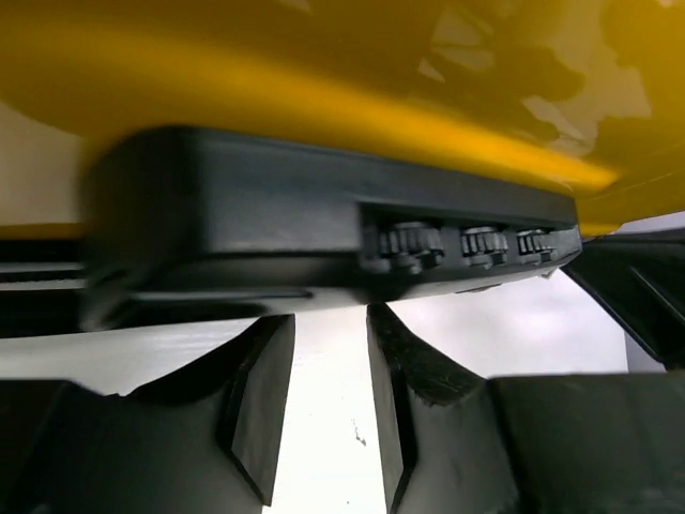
- How much distance separates the camera from the spot at pixel <474, 365>? (in mm) Use a full sentence.
- The spot at pixel <474, 365> appears at a camera distance of 358 mm.
- camera to the spot at pixel <256, 473> longer than camera to the spot at pixel <122, 422>? (yes/no)
- yes
- How much distance separates the camera from the spot at pixel <524, 383>? (in mm) Use a full sentence.
- The spot at pixel <524, 383> lies at roughly 33 mm from the camera.
- Depth to the spot at pixel <584, 388>, please. (in mm) Use a full sentence.
- From where the picture was taken, the spot at pixel <584, 388> is about 33 mm away.
- Of the spot at pixel <564, 478> and the spot at pixel <46, 356>, which one is farther from the camera? Use a full sentence.
- Comparing the spot at pixel <46, 356> with the spot at pixel <564, 478>, the object at greater depth is the spot at pixel <46, 356>.
- distance from the spot at pixel <474, 365> to the spot at pixel <564, 478>? (in mm) Reply in plain English.
- Straight-line distance, the spot at pixel <474, 365> to the spot at pixel <564, 478>: 351 mm.
